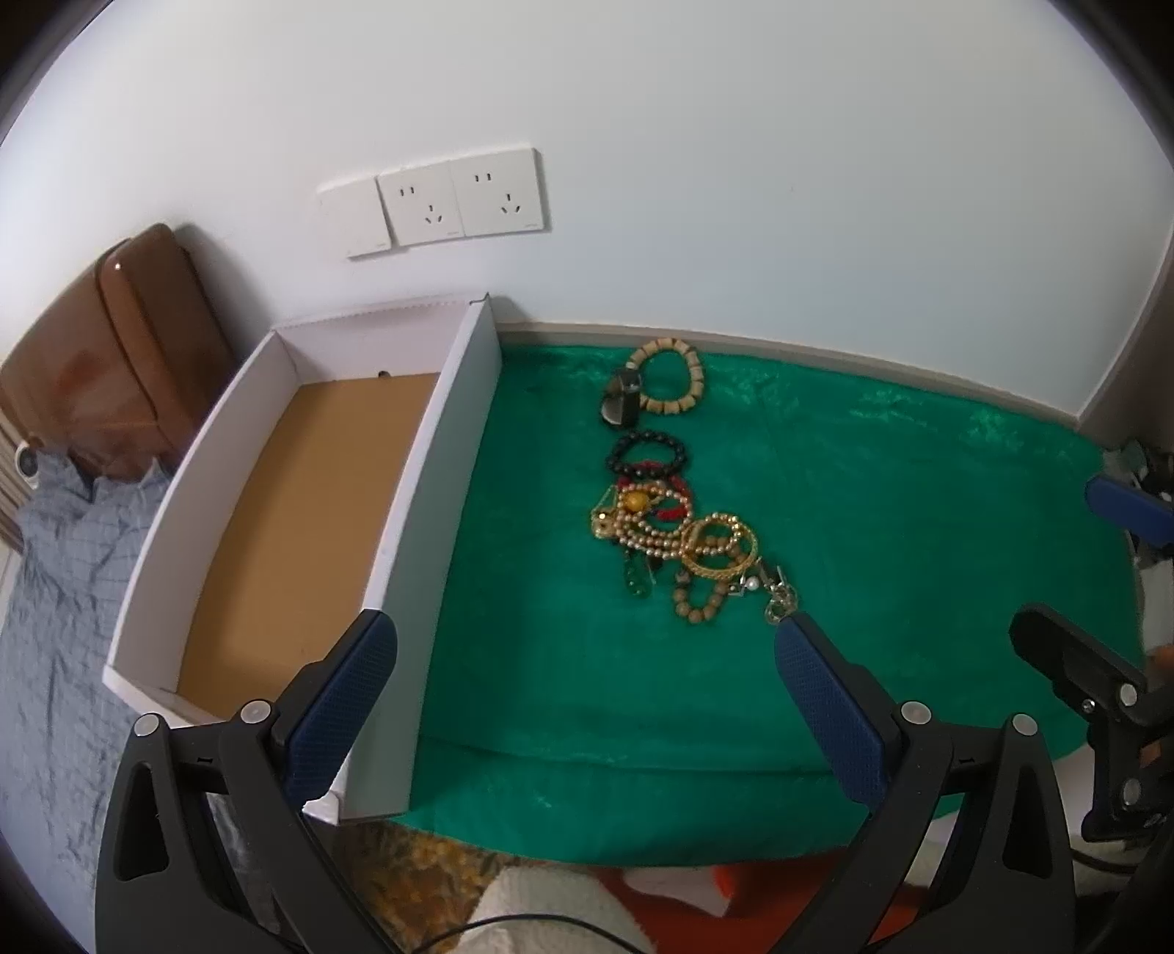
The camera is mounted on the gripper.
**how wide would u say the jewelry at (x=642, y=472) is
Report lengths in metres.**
0.077 metres.

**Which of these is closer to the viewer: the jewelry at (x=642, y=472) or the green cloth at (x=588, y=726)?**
The green cloth.

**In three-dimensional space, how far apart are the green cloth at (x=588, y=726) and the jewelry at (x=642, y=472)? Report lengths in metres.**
0.231 metres.

